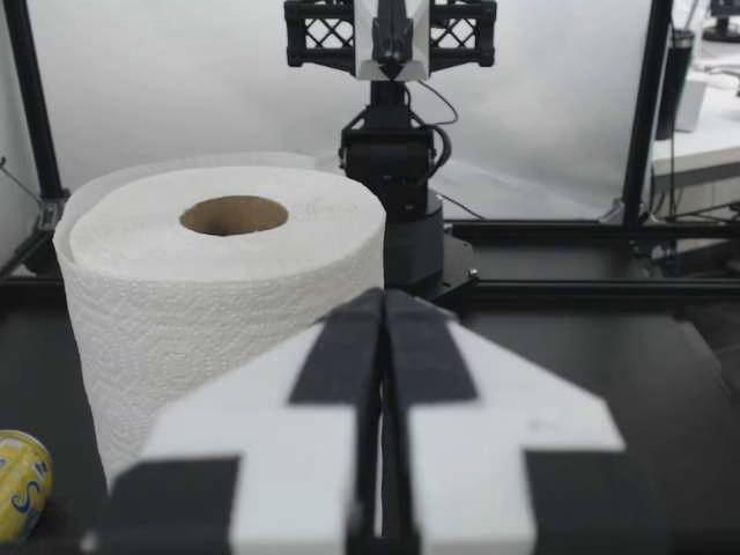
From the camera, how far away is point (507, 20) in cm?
83.5
